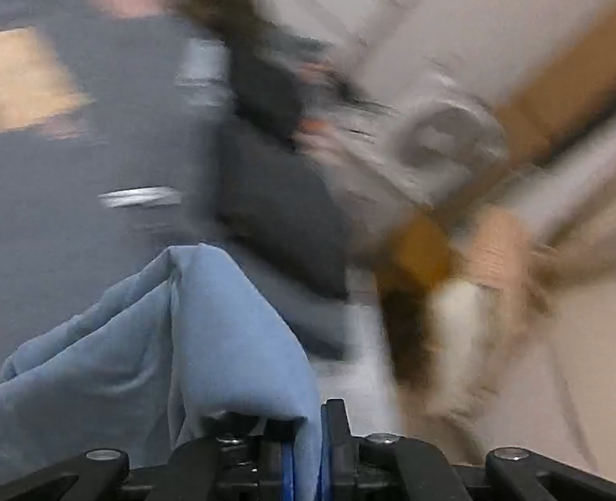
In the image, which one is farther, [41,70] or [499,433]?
[499,433]

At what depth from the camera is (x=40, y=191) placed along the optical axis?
2.155 ft

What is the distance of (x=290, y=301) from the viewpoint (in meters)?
0.821

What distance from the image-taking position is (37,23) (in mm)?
847

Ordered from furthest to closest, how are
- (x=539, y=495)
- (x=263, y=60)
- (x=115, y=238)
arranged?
(x=263, y=60), (x=115, y=238), (x=539, y=495)

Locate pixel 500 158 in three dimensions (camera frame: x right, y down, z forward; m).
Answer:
(0.712, -0.342, 2.117)

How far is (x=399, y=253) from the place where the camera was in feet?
5.253

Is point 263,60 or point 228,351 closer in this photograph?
point 228,351

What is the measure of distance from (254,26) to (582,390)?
4.241 ft

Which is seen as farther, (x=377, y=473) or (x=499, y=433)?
(x=499, y=433)

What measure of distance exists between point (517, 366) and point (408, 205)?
27.20 inches

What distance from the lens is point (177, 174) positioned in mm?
879

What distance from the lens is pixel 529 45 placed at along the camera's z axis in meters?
1.785

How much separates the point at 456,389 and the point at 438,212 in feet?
3.016

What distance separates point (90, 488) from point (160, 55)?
3.604 ft

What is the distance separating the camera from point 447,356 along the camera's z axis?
1405 millimetres

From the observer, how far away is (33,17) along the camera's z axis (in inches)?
33.42

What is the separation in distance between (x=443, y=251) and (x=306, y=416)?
164.4 cm

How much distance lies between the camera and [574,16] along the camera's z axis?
5.615ft

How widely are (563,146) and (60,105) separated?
5.816 feet

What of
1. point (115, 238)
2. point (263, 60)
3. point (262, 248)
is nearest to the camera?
point (115, 238)

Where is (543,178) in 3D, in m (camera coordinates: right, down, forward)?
(0.843, -0.259, 2.007)

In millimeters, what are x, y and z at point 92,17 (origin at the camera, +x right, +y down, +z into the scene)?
(-393, -427, 982)
